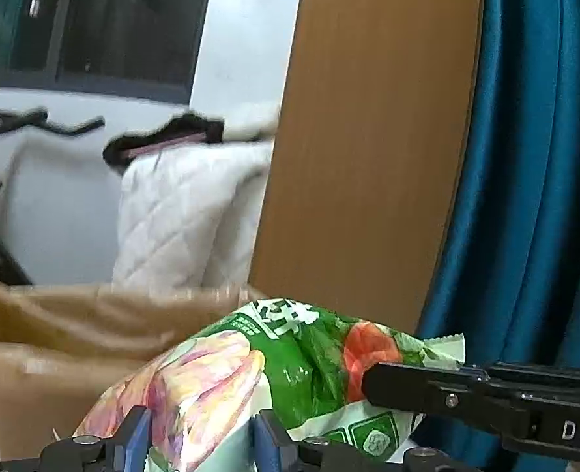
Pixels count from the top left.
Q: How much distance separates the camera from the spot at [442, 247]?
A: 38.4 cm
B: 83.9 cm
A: B
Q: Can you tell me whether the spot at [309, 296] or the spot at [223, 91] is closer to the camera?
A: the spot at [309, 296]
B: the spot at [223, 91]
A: A
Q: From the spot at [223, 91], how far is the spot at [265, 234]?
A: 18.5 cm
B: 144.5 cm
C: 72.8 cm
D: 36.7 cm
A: C
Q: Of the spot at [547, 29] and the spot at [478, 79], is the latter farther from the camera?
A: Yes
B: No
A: A
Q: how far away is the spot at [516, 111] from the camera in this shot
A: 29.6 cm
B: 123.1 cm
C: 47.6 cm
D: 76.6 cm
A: D
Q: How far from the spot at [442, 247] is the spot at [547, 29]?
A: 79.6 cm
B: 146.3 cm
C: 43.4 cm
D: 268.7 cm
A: C
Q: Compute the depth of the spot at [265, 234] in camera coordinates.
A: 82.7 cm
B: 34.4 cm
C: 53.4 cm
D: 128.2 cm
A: A
